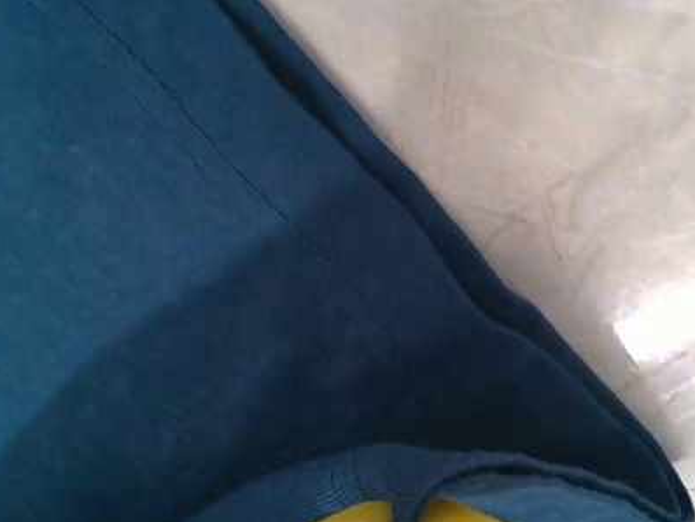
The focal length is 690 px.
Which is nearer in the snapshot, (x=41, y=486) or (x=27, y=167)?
(x=27, y=167)

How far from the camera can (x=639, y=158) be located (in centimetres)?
11.3

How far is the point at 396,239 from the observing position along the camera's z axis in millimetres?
125

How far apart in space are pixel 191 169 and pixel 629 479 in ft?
0.341

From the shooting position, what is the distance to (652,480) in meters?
0.133

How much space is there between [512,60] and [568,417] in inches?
2.70

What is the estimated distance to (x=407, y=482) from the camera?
0.087 m

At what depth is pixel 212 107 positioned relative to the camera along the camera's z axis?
122mm

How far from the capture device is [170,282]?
0.140m

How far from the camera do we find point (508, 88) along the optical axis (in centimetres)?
11.3

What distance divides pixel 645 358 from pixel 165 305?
9.6cm

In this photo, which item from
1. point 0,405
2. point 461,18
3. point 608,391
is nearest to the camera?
point 461,18

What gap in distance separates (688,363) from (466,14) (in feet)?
0.256

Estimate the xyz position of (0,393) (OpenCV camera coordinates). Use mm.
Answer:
(-81, 31, 166)

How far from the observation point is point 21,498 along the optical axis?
18.0cm

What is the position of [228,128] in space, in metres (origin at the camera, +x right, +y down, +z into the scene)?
(-0.021, -0.023, 0.123)

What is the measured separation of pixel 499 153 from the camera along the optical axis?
11.8 cm

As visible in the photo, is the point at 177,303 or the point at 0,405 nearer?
the point at 177,303

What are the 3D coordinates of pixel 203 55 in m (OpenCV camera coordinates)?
(-0.024, -0.034, 0.118)

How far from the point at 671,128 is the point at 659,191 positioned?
1.1 cm

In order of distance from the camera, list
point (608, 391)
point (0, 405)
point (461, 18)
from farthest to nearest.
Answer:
point (0, 405), point (608, 391), point (461, 18)

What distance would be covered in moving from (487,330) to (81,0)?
9.1 cm

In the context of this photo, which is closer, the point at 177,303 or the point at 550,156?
the point at 550,156
